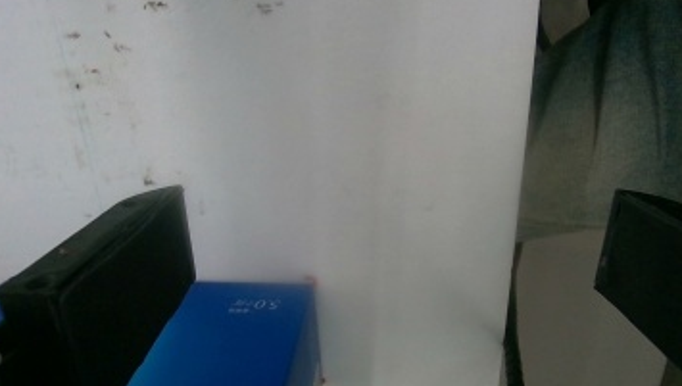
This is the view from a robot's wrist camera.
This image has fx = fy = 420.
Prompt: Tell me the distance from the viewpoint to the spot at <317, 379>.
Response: 32.0 cm

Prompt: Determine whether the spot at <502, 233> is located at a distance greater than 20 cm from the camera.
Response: yep

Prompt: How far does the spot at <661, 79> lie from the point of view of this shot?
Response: 33.9 cm

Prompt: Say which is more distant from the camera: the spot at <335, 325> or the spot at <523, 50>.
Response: the spot at <335, 325>

